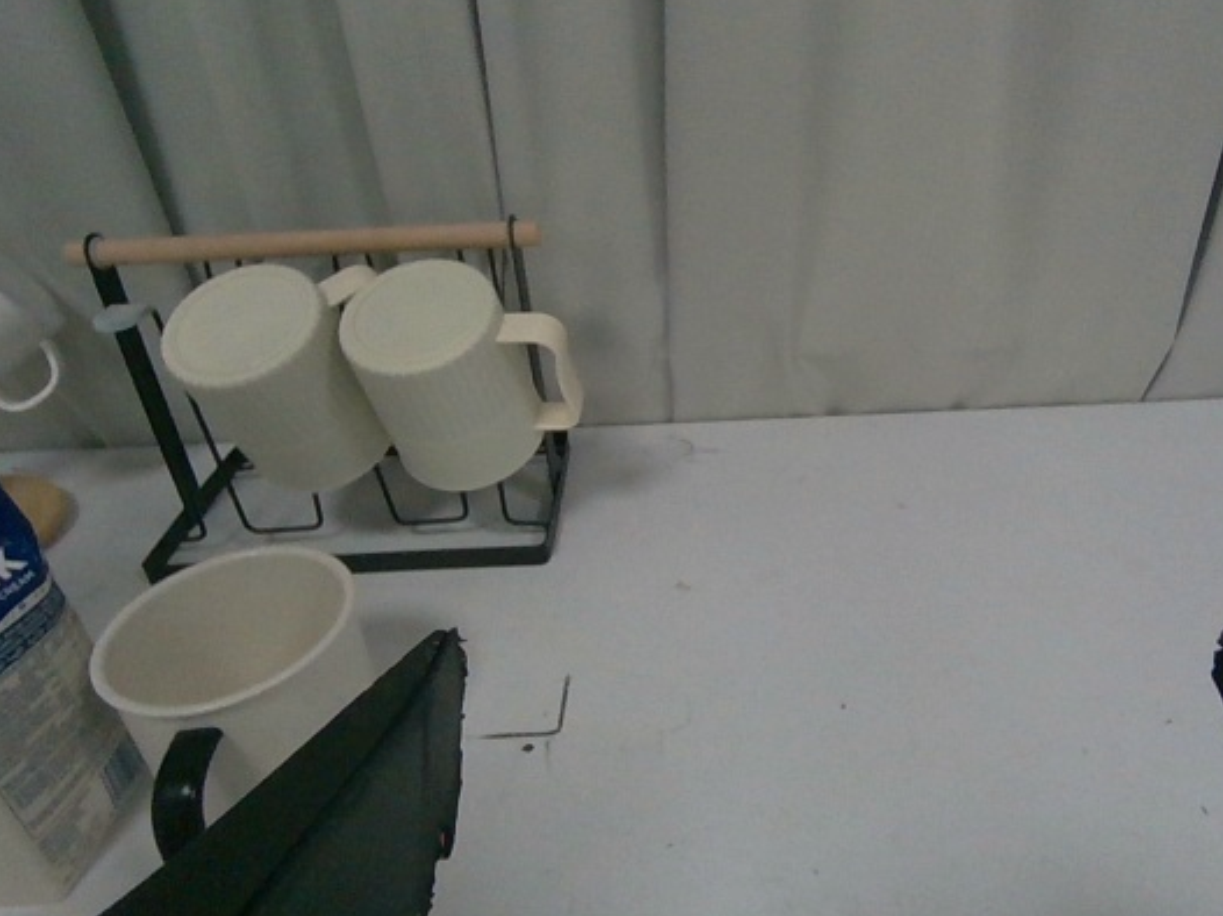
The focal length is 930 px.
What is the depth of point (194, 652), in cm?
39.0
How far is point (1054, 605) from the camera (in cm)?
48.6
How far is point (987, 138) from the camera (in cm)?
52.6
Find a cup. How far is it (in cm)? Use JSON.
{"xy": [431, 340], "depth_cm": 42.6}
